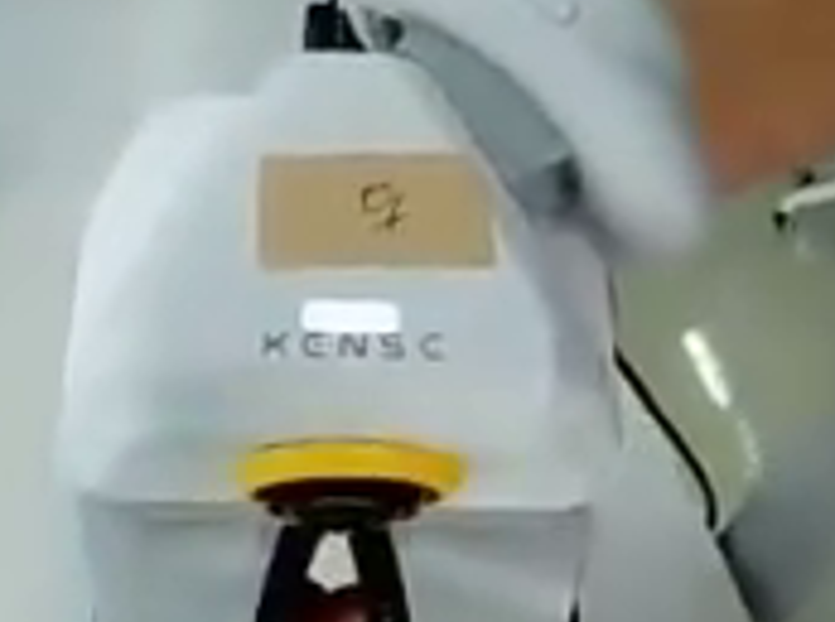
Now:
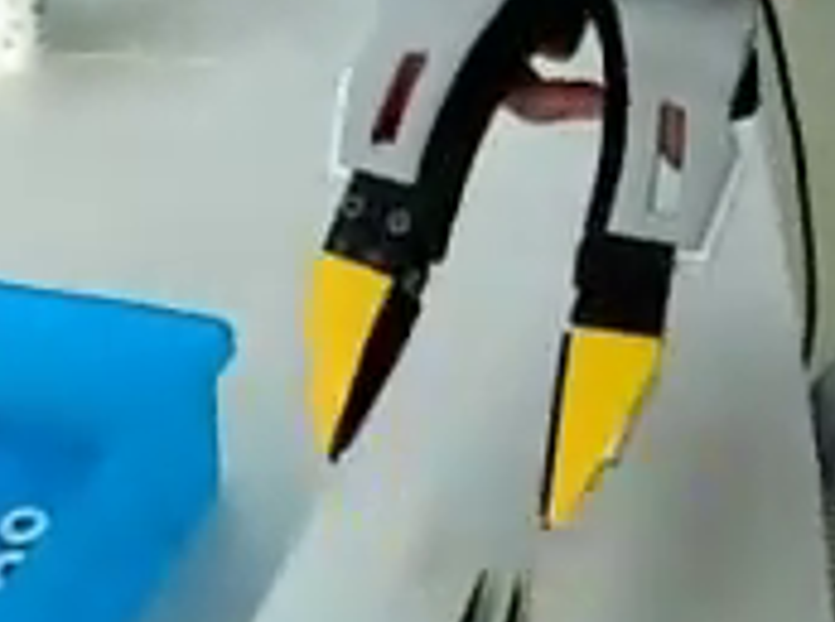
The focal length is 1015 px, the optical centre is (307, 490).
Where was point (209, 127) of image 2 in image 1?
[6, 367]
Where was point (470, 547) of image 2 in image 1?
out of view
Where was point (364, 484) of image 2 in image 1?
out of view
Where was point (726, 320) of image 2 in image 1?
[620, 493]
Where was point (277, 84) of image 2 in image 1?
[47, 281]
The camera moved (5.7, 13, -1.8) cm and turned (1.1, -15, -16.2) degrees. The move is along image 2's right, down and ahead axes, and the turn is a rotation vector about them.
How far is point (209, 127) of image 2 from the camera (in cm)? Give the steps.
Same point in image 1: (6, 367)
Lens distortion: too large to triangulate
Depth ~ 55.0 cm
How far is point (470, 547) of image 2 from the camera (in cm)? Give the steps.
Same point in image 1: out of view, so can't triangulate
Depth ~ 28.7 cm
